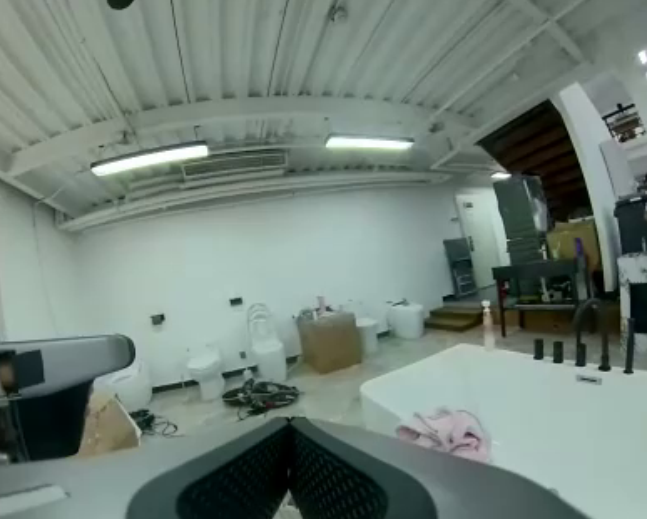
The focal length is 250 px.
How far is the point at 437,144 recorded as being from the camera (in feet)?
12.31

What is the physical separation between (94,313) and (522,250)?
5.88 meters

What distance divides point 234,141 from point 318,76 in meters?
1.18

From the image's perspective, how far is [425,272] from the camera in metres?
4.39

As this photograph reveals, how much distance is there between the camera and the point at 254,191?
3293 millimetres

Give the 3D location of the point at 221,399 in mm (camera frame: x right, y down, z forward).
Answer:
(-1111, 1530, 2361)

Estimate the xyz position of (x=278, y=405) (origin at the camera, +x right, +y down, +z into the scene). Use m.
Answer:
(-0.394, 1.331, 2.028)

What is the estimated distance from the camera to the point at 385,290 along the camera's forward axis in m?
4.05

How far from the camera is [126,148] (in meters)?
2.09

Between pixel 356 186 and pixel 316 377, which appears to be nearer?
pixel 316 377

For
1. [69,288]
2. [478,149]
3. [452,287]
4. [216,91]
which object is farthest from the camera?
[452,287]

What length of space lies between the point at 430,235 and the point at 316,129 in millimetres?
2830

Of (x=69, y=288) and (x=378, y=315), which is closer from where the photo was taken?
(x=69, y=288)

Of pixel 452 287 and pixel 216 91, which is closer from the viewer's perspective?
pixel 216 91

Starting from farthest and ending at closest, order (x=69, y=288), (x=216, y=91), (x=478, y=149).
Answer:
(x=478, y=149) > (x=69, y=288) > (x=216, y=91)

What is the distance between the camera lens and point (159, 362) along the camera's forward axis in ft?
9.18

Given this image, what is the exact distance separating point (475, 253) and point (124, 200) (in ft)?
20.52

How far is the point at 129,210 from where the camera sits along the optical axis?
2.62m

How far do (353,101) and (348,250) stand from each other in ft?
6.91

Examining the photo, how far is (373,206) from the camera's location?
4.25m

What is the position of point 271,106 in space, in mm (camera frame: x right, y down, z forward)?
(-444, -1423, 2156)

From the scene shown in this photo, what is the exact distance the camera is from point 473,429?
1.646 feet

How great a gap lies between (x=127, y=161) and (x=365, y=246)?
334.6 cm
